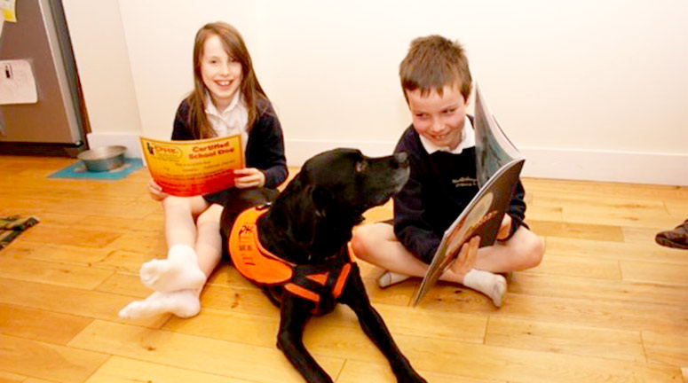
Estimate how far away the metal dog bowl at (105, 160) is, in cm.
248.4
